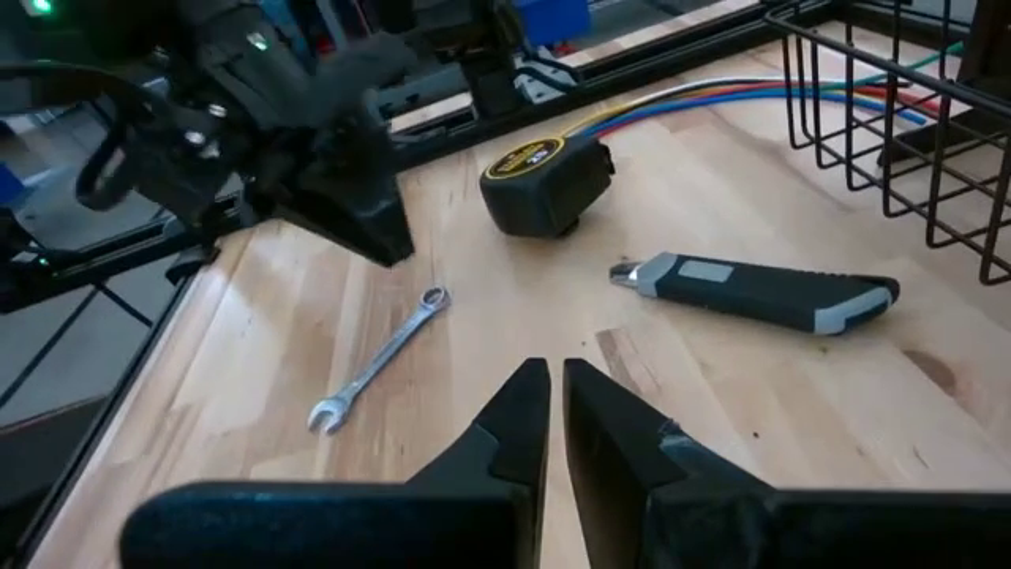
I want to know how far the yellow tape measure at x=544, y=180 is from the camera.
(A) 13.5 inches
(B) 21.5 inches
(A)

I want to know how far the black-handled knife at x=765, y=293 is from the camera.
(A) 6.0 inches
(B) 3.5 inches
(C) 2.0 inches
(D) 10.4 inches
(D)

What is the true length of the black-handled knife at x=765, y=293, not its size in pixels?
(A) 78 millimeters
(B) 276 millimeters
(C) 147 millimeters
(C)

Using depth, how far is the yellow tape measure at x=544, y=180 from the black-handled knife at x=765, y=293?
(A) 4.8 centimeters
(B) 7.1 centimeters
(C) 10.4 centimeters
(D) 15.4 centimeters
(D)

